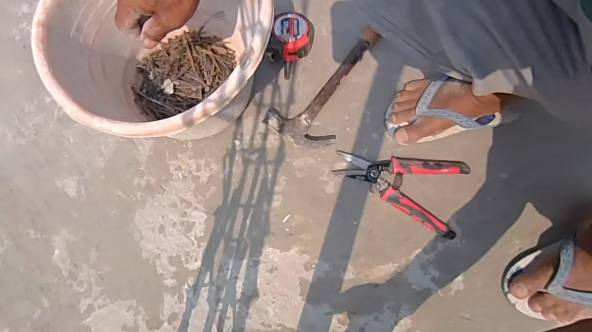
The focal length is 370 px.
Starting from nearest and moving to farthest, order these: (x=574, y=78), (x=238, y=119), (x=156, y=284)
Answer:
(x=574, y=78), (x=156, y=284), (x=238, y=119)

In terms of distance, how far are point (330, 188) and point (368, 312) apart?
0.637 ft

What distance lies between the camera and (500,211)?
593 mm

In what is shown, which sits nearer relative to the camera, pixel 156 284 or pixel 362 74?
pixel 156 284

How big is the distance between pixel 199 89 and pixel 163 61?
0.076 metres

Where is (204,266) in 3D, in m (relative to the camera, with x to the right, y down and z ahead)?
(-0.139, 0.152, 0.557)

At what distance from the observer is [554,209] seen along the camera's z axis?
0.601 m

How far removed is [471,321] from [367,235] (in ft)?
0.664

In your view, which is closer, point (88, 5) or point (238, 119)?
point (88, 5)

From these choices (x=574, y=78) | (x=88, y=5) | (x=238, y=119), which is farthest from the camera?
(x=238, y=119)

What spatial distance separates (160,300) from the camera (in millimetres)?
542

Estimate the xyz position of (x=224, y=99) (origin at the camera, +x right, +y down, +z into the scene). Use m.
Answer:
(-0.079, -0.074, 0.407)

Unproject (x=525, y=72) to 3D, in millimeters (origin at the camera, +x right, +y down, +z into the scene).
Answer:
(226, -92, 363)

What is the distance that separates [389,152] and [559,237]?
29.5 cm

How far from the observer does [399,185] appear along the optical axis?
581 mm

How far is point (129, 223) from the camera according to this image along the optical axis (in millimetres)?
569

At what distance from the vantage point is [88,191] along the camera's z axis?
0.584 metres

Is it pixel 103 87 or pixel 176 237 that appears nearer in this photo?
pixel 103 87

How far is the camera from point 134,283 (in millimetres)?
550

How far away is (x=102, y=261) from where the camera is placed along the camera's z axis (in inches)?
21.96

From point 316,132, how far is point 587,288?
45.3 centimetres

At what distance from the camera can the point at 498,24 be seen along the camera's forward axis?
31.7cm

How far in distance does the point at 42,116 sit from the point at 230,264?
0.398 meters
